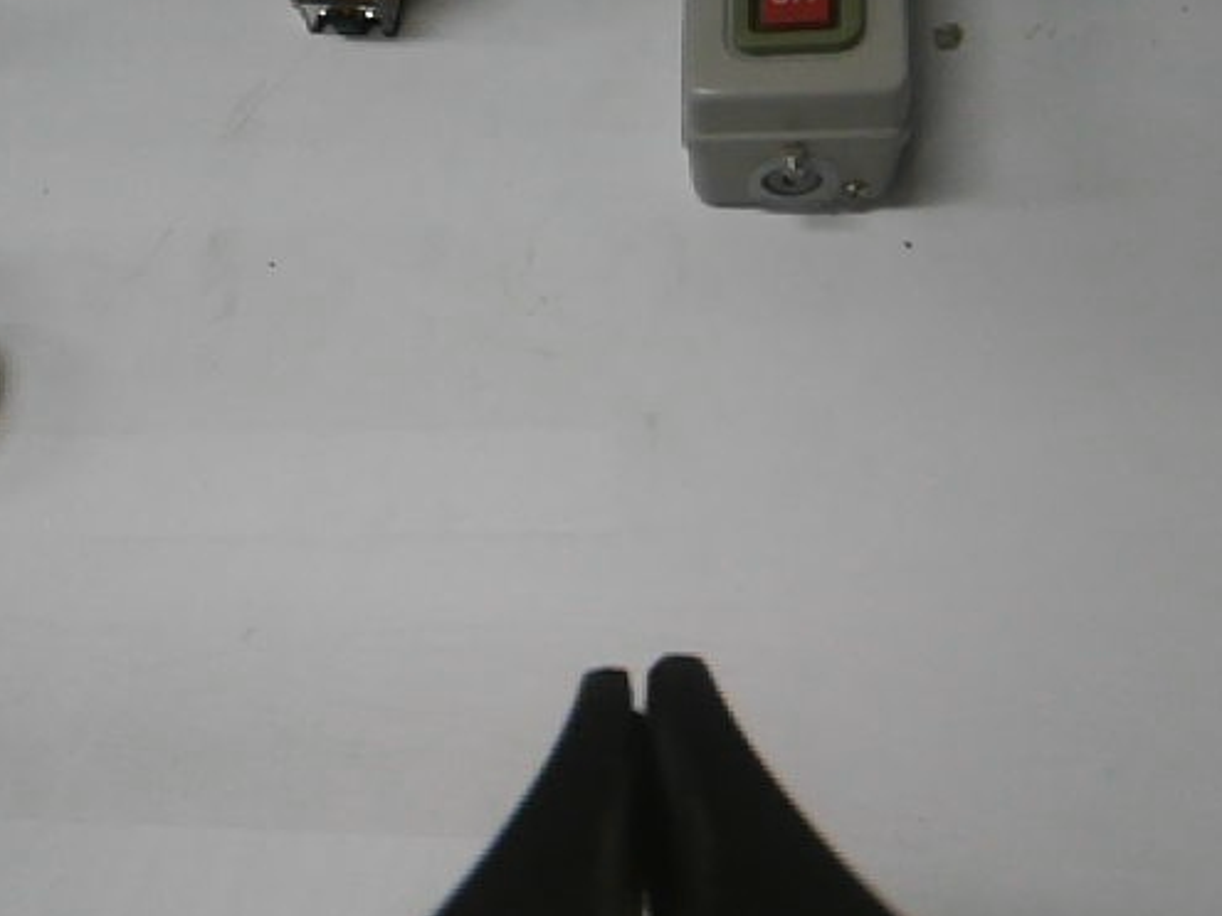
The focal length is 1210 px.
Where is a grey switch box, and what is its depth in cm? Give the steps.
Position in the image: (798, 65)
Edges: (685, 35), (907, 35)
Span in pixels = 907 - 685 = 222 px
True span ≈ 5.7 cm
Distance = focal length * true span / span in pixels = 1210 * 5.7 / 222 = 31.1 cm
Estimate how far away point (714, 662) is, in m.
0.300
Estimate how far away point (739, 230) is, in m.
0.352
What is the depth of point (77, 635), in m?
0.316
